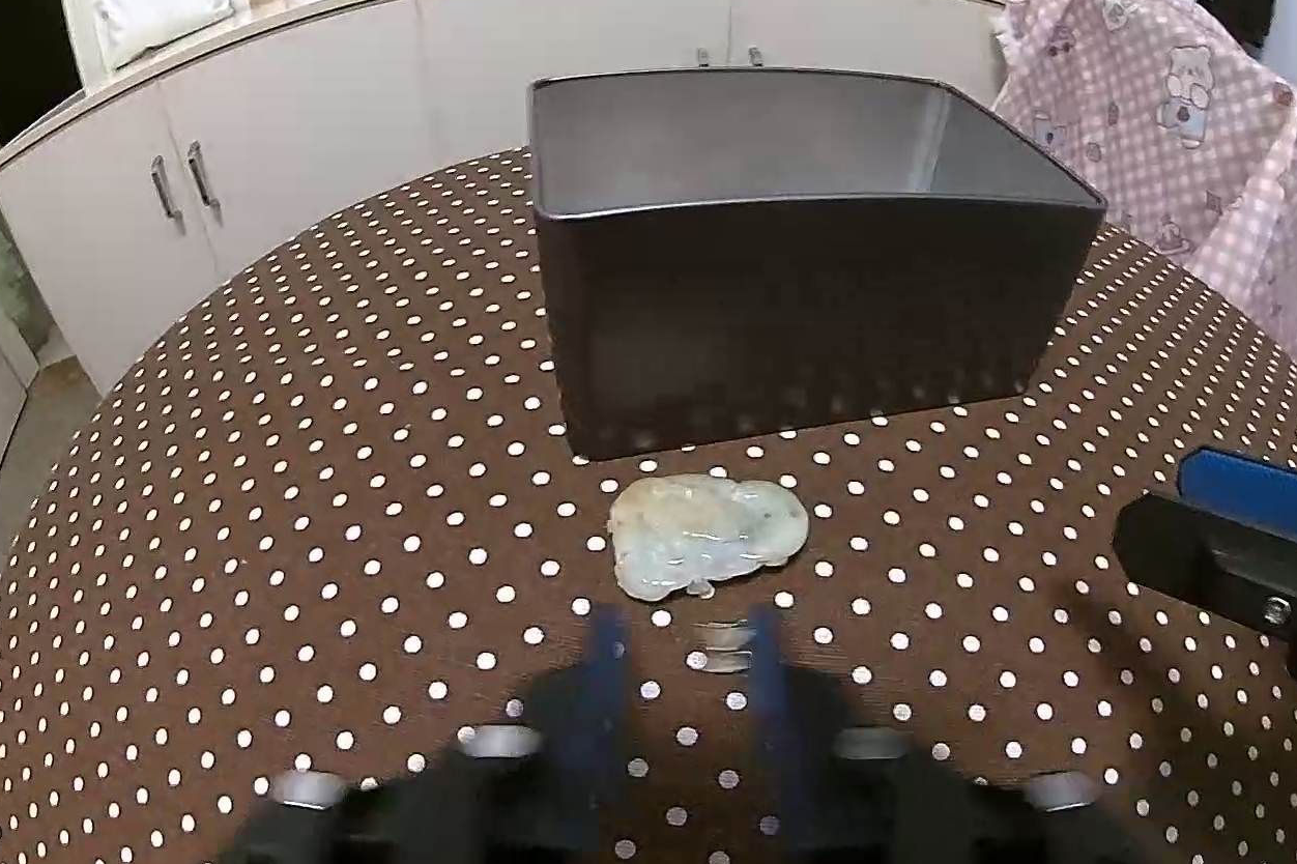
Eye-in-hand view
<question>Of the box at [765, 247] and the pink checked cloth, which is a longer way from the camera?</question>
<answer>The pink checked cloth</answer>
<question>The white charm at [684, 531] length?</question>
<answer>Approximately 4.2 centimeters</answer>
